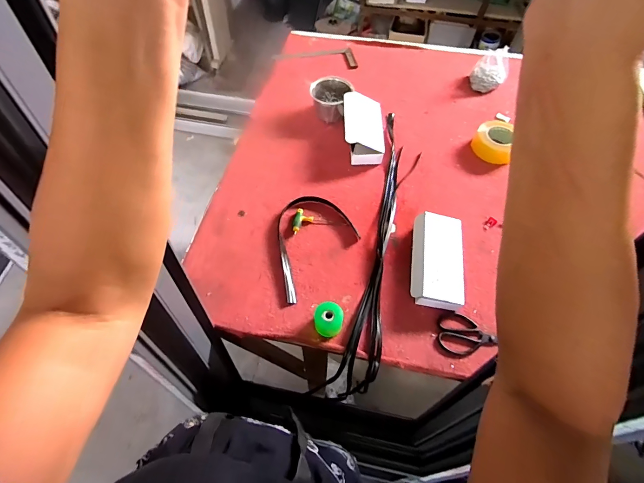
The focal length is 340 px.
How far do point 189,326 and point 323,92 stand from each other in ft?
2.679

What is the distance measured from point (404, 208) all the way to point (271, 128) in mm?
462

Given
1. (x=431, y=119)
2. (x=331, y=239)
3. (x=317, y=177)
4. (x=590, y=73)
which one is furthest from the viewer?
(x=431, y=119)

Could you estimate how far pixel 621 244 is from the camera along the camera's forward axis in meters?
0.188

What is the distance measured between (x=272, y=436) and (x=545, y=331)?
0.385 metres

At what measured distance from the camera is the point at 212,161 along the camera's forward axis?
7.627 feet

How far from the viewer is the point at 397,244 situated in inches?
33.78

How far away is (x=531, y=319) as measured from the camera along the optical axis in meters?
0.239

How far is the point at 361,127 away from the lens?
0.995 metres

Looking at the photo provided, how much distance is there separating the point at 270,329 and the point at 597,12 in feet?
2.253

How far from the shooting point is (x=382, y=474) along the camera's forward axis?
1.142m

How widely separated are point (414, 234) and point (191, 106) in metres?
1.957

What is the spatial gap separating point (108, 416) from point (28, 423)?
4.656ft

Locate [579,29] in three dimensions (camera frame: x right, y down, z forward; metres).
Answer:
(0.114, -0.094, 0.152)

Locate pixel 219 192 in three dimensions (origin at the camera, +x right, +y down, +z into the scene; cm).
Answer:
(-27.5, -13.3, 92.4)

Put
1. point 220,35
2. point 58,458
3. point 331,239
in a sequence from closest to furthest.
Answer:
1. point 58,458
2. point 331,239
3. point 220,35

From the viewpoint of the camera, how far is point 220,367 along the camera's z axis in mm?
861

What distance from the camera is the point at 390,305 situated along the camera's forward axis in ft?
2.519

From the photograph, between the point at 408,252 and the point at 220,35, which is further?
the point at 220,35

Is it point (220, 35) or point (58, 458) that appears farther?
point (220, 35)

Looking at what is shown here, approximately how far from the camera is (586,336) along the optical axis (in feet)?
0.712

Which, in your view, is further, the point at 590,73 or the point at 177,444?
the point at 177,444

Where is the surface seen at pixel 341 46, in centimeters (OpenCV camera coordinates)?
(7.5, -76.2, 134.3)
